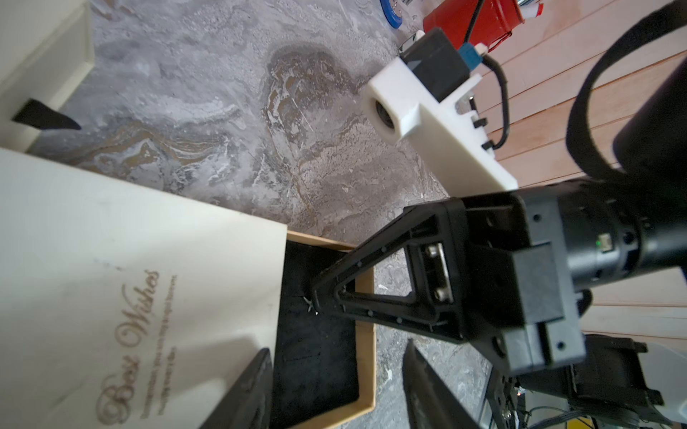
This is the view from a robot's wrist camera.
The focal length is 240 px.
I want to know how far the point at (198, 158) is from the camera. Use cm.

12.7

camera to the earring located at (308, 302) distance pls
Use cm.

13.3

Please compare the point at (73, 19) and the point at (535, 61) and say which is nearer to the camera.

point at (73, 19)

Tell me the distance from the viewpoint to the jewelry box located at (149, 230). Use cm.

8.0

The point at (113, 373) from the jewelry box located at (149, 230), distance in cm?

3.9

